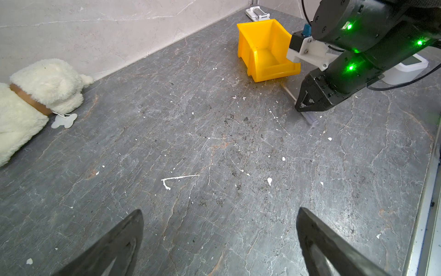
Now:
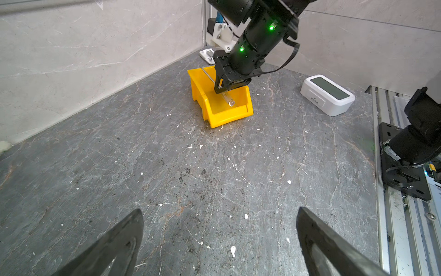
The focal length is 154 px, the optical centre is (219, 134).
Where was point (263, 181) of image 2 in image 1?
[303, 134]
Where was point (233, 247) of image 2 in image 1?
[270, 178]
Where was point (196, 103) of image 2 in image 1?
[241, 60]
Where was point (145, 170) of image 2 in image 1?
[195, 111]
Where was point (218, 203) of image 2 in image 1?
[258, 145]
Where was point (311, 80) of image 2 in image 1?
hidden
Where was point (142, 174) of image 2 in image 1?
[193, 113]
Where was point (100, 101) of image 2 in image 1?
[155, 52]
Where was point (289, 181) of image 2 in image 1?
[329, 138]
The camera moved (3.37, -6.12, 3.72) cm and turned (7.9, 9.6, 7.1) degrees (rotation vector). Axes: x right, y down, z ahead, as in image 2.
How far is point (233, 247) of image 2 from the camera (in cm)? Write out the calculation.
Match in image 1: (270, 178)
Lens distortion: small, but non-square pixels can throw off triangulation
Depth by eye: about 24.3 cm
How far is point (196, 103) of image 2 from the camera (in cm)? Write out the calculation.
Match in image 1: (241, 60)
Lens distortion: small, but non-square pixels can throw off triangulation
Depth by eye: about 48.8 cm
